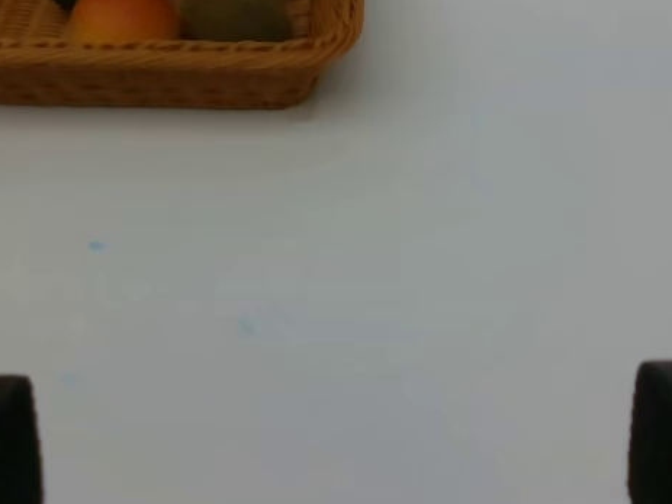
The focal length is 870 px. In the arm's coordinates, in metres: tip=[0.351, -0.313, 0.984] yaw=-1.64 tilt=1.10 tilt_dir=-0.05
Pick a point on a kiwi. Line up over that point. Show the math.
Kiwi: at (228, 6)
Where the gripper would land: below the image
Error right in the image: about -0.057 m
Error up in the image: about 0.370 m
Image right, in the arm's axes = (cos(yaw), sin(yaw)) = (cos(-1.64), sin(-1.64)) = (-0.069, -0.998)
Image up, in the arm's axes = (-sin(yaw), cos(yaw)) = (0.998, -0.069)
Move = error right * image right + error up * image up = -0.057 * (-0.069, -0.998) + 0.370 * (0.998, -0.069) = (0.373, 0.031) m
Goal = tip + move = (0.351, -0.313) + (0.373, 0.031) = (0.724, -0.282) m
Distance to move = sqrt(0.373^2 + 0.031^2) = 0.374 m
Lined up already (within 0.02 m)? 0.374 >= 0.02, so no
